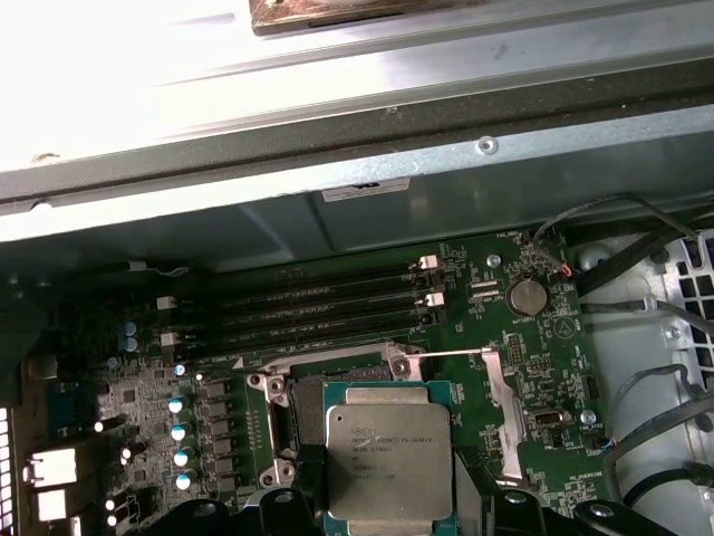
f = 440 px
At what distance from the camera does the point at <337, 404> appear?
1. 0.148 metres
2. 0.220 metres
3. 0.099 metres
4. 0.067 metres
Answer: 1
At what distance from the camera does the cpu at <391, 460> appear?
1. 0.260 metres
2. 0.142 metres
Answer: 2
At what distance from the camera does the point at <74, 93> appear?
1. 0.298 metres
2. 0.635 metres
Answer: 1
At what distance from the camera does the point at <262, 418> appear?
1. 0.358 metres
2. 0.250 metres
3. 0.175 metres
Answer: 2
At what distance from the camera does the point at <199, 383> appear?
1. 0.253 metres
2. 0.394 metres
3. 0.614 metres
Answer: 1
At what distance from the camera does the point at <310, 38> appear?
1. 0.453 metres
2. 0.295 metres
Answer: 2
